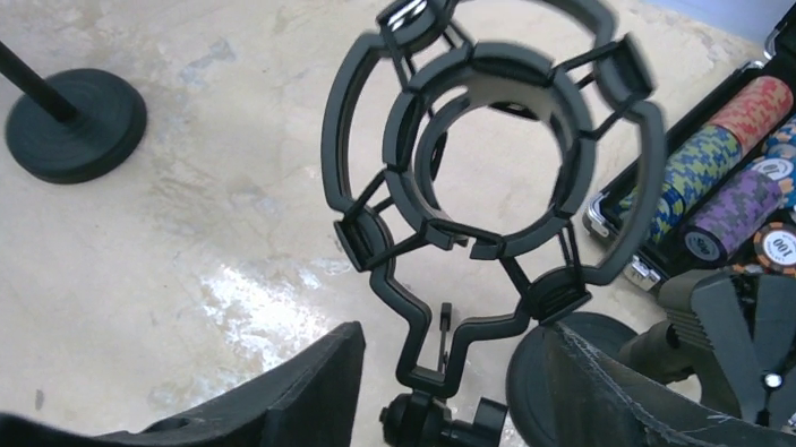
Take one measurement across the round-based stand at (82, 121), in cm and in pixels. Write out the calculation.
Real size ≈ 10.8 cm
Edge pixels: (24, 167), (130, 85)
Apparent size = √((130 - 24)² + (167 - 85)²) = 134 px
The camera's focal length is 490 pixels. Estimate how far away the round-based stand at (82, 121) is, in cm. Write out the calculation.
Distance from the camera = focal length · real size / apparent size = 490 · 10.8 / 134 = 39.5 cm
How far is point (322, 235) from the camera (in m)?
0.39
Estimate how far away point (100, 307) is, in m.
0.37
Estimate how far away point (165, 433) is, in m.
0.07
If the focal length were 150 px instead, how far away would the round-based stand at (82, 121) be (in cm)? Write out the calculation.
Distance from the camera = focal length · real size / apparent size = 150 · 10.8 / 134 = 12.1 cm
